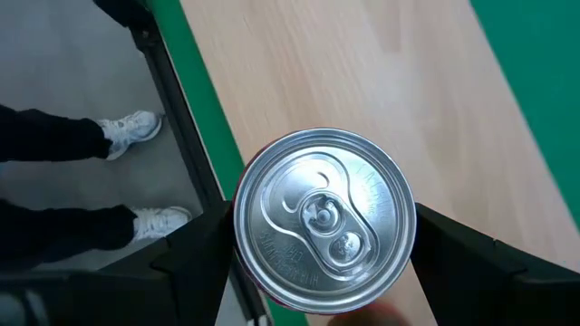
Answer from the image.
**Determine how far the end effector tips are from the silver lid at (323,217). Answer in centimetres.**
It measures 2.2cm.

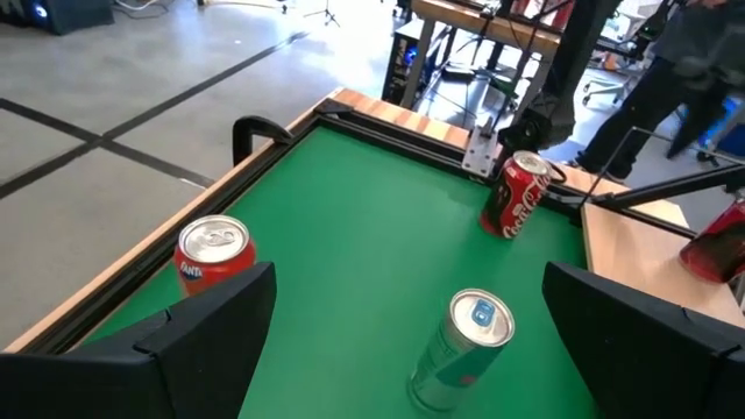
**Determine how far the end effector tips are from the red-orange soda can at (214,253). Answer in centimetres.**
It measures 23.2cm.

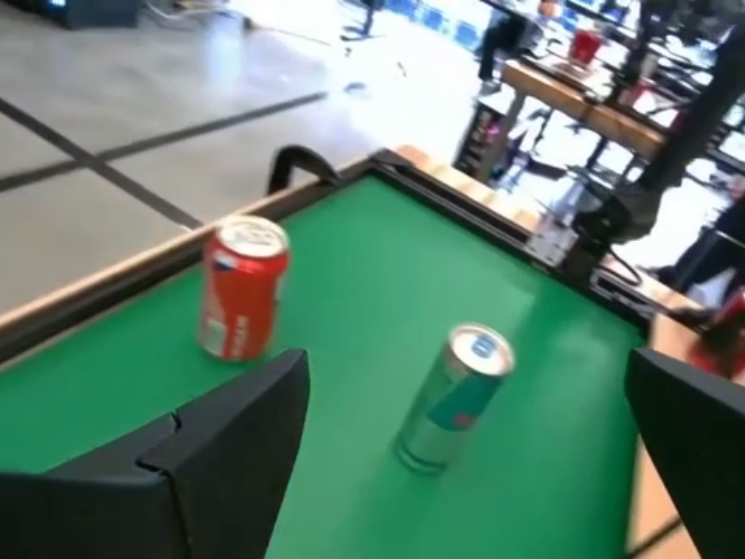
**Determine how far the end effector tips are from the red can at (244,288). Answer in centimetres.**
It measures 31.5cm.

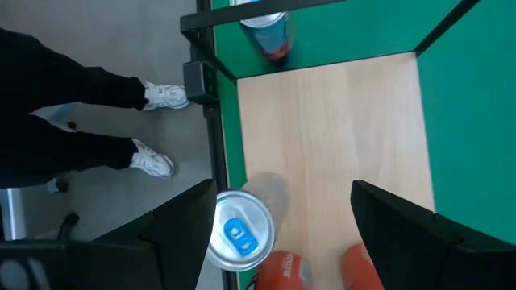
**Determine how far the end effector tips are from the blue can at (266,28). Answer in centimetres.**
It measures 15.7cm.

